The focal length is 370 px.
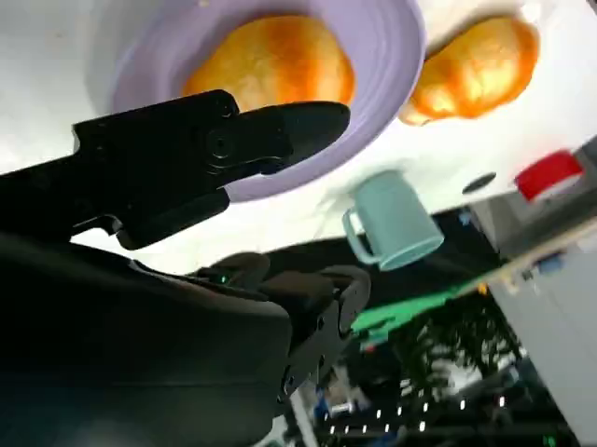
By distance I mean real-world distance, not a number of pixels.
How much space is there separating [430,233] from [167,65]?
30.2cm

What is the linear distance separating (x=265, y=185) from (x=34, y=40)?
0.588 ft

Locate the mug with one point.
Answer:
(392, 224)

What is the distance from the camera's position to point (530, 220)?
1755 mm

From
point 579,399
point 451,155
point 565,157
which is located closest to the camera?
point 451,155

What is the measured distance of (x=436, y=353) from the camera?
3.886 meters

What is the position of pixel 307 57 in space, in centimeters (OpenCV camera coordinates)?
(0.4, -8.3, 17.8)

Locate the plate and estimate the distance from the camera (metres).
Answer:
(396,56), 0.238 metres

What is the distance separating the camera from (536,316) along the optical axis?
2213 mm

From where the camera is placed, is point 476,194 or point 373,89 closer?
point 373,89

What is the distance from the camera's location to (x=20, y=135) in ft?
0.667

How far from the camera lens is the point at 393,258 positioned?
1.331ft

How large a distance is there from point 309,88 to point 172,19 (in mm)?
71

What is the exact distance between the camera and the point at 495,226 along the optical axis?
6.183 ft

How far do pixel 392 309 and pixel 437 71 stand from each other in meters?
0.759

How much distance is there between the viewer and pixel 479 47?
246mm

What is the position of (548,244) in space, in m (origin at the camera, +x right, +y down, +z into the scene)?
(1.053, 0.075, 1.533)

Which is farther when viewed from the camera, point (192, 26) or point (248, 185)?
point (248, 185)

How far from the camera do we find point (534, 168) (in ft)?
1.934
